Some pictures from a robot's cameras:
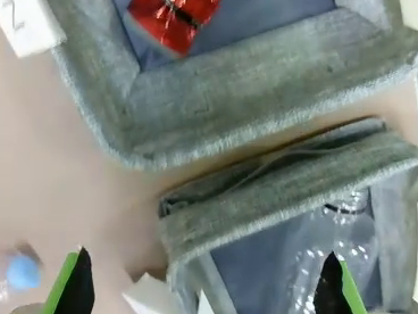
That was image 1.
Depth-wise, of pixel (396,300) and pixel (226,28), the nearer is pixel (226,28).
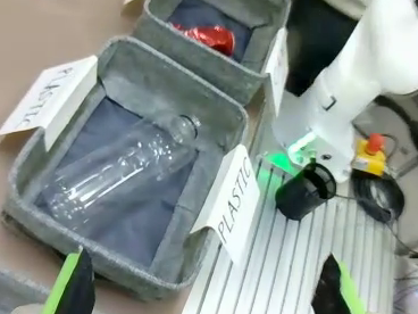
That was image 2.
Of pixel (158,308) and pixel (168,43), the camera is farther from pixel (168,43).
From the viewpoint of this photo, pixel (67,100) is 17.7 in away.
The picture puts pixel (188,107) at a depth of 23.5 in.
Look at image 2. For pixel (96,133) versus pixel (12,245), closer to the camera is pixel (12,245).
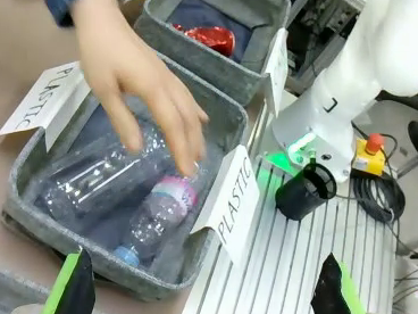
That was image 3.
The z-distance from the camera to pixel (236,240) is 19.8 in.
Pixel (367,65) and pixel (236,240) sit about 16.7 in from each other.
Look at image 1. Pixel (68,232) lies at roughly 14.4 in from the camera.
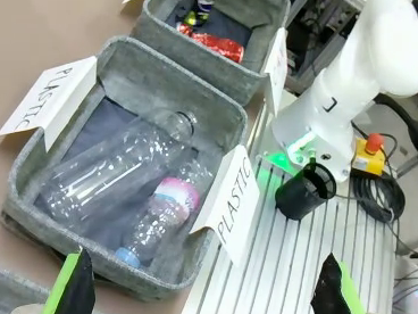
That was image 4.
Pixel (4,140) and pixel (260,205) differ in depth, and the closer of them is pixel (4,140).
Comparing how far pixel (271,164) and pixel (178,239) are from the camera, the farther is pixel (271,164).
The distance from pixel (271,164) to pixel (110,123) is 16.5 in.
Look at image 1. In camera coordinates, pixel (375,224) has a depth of 15.2 in.
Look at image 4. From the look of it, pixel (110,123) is 22.3 in from the camera.
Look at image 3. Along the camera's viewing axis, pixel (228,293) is 26.4 in out.
